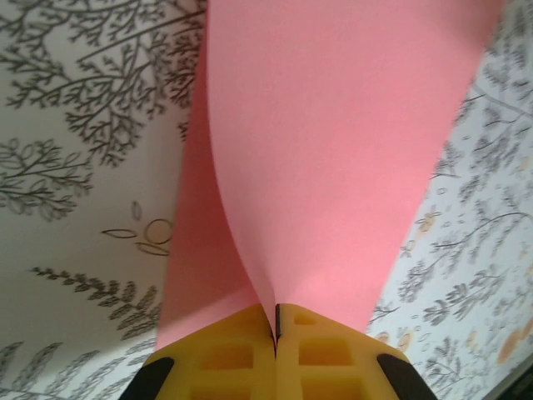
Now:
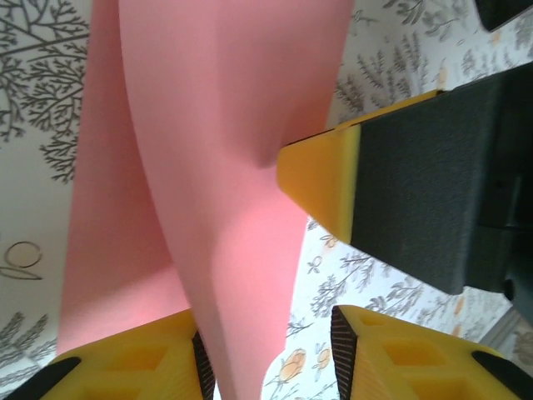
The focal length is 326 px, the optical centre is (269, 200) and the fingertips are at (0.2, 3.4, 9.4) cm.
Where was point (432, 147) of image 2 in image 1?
out of view
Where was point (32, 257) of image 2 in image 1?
[166, 235]
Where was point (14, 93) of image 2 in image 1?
[159, 69]
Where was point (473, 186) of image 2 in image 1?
out of view
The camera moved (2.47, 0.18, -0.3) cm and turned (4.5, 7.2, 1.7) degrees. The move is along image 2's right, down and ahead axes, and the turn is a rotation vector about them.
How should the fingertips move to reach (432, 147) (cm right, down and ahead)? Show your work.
Same point in image 1: out of view, so can't triangulate
Depth ≈ 8.2 cm
Right of the camera = (x - centre x) · depth / focal length = (432 - 269) · 8.2 / 326 = 4.1 cm
Down from the camera = (y - centre y) · depth / focal length = (147 - 200) · 8.2 / 326 = -1.3 cm
Offset = (right, down, depth) - fingertips = (4.1, -1.3, 8.2) - (0.2, 3.4, 9.4) = (3.9, -4.7, -1.2) cm
Would the fingertips close on that exact spot? no
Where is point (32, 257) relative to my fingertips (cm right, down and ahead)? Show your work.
Same point in image 1: (166, 235)
Lens distortion: small
Without the rotation = (166, 235) rotated by (-4.5, -7.2, -1.7) degrees = (119, 268)
Disparity in x = 119 - 32 = 87 px
Pixels from centre = 119 - 269 = -150 px
Depth = (focal length · move right - pixels from centre · move ahead) / disparity = (326 · 2.47 - (-150) · (-0.3)) / 87 = (805.22 - 45) / 87 = 760.22 / 87 = 8.7 cm
Right of the camera = (x - centre x) · depth / focal length = (32 - 269) · 8.7 / 326 = -6.3 cm
Down from the camera = (y - centre y) · depth / focal length = (257 - 200) · 8.7 / 326 = 1.5 cm
Offset = (right, down, depth) - fingertips = (-6.3, 1.5, 8.7) - (0.2, 3.4, 9.4) = (-6.5, -1.9, -0.7) cm
Would the fingertips close on that exact spot? no
